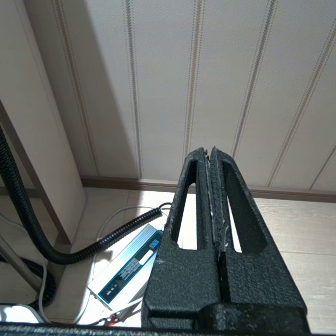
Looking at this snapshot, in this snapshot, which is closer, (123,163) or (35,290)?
(35,290)

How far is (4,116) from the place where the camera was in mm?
519

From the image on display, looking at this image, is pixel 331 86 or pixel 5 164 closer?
pixel 5 164

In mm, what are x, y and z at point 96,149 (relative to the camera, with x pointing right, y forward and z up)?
(-203, 872, 54)

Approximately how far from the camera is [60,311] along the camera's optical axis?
2.426 ft

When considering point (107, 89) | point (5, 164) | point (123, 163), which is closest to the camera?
point (5, 164)

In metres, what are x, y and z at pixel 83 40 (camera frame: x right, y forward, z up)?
(-0.174, 0.636, 0.266)

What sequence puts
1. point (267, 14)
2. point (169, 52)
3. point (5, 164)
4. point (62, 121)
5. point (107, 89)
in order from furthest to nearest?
point (62, 121)
point (107, 89)
point (169, 52)
point (267, 14)
point (5, 164)

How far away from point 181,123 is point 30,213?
40.5cm

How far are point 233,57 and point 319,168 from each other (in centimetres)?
44.4

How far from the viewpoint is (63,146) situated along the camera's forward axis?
2.545 feet

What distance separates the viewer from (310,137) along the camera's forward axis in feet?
2.562

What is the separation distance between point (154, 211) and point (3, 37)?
574 millimetres

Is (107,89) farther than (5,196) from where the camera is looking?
No

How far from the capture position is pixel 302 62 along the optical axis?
0.635 m

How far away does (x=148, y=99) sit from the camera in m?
0.734

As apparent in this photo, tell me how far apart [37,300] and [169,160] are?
1.600 feet

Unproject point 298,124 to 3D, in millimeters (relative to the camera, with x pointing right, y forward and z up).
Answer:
(334, 754, 111)

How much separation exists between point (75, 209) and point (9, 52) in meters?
0.463

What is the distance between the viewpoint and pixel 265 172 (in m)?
0.892

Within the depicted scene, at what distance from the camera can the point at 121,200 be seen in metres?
0.944

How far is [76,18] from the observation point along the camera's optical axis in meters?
0.607

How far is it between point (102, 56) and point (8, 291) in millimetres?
612
